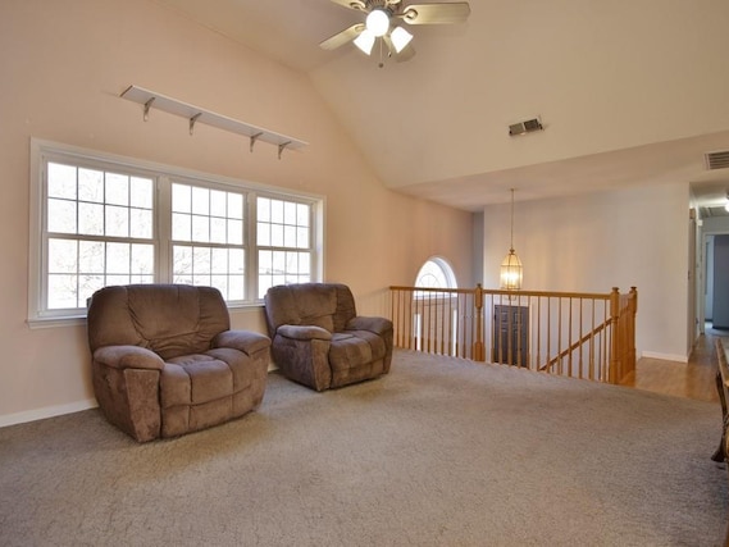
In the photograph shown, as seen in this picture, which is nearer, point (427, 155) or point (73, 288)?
point (73, 288)

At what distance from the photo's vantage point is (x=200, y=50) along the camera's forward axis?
12.3ft

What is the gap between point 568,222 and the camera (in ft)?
20.8

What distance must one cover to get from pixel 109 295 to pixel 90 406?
3.28 feet

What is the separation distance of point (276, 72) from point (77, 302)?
124 inches

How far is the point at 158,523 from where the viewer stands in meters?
1.73

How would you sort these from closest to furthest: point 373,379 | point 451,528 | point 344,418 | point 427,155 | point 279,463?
point 451,528 < point 279,463 < point 344,418 < point 373,379 < point 427,155

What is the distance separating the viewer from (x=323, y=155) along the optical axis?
498 centimetres

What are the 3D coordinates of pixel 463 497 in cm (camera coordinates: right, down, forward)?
(50, 115, 197)

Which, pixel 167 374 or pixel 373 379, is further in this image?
pixel 373 379

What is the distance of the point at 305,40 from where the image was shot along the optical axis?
158 inches

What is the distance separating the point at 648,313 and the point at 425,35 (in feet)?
15.9

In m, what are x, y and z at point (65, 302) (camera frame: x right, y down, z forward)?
(-2.43, 0.24, 3.10)

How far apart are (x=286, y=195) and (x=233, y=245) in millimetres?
896

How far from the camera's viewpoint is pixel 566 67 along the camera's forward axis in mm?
3420

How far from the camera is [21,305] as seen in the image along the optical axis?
284 cm

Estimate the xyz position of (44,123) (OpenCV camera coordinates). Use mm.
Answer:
(-2453, -1148, 2917)

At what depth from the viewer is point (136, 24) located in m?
3.34

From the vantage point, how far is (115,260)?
338cm

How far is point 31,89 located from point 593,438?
4816 mm

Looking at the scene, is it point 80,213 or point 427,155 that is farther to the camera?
point 427,155

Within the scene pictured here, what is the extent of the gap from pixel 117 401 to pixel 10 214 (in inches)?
63.7

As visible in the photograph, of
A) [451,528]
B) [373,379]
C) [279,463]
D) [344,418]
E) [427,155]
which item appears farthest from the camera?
[427,155]
